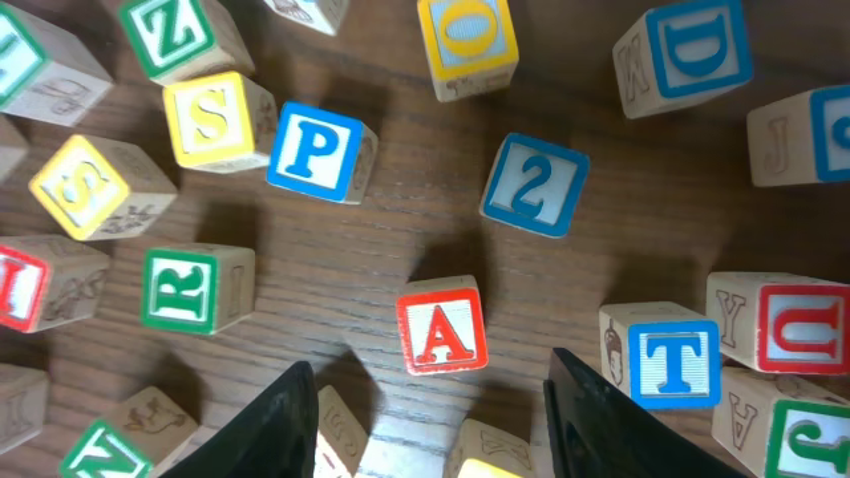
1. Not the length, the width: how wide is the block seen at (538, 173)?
The real width of the block seen at (538, 173) is roughly 0.030 m.
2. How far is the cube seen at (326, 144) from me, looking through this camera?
The distance from the camera to the cube seen at (326, 144) is 0.152 m.
